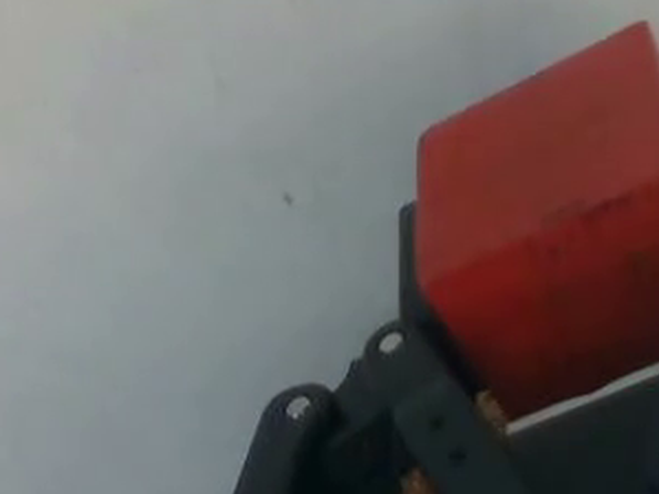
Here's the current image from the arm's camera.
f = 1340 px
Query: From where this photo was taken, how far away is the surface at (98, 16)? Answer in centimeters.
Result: about 39.1 centimeters
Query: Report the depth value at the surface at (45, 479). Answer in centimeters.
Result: about 51.1 centimeters
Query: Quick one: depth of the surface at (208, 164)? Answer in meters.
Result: about 0.414 meters
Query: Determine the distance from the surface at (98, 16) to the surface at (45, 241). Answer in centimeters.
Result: about 8.5 centimeters
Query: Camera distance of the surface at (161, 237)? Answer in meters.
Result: about 0.433 meters
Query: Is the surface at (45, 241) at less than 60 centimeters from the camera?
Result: yes
